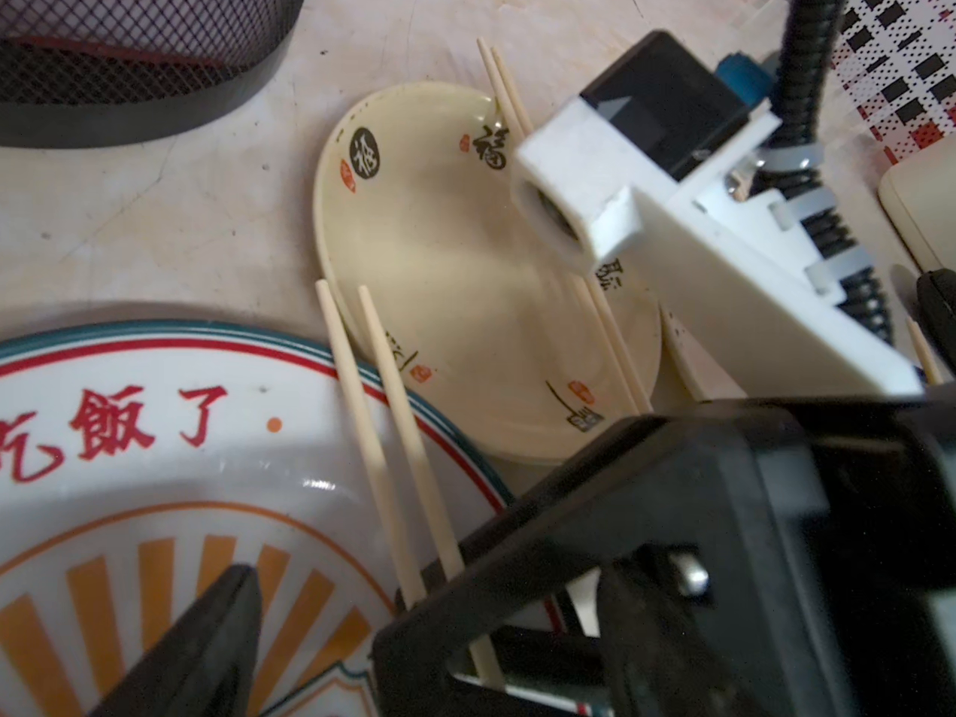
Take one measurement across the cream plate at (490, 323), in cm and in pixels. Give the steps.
Actual span ≈ 13.5 cm
Opposite edges: (365, 98), (540, 461)
Span in the image = √((540 - 365)² + (461 - 98)²) = 403 px
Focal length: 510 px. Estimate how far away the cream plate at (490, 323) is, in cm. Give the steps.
Depth = focal length · actual span / span in the image = 510 · 13.5 / 403 = 17.1 cm
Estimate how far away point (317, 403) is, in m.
0.135
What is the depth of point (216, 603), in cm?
8.4
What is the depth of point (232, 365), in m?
0.125
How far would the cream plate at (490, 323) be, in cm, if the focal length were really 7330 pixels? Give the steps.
Depth = focal length · actual span / span in the image = 7330 · 13.5 / 403 = 245.5 cm
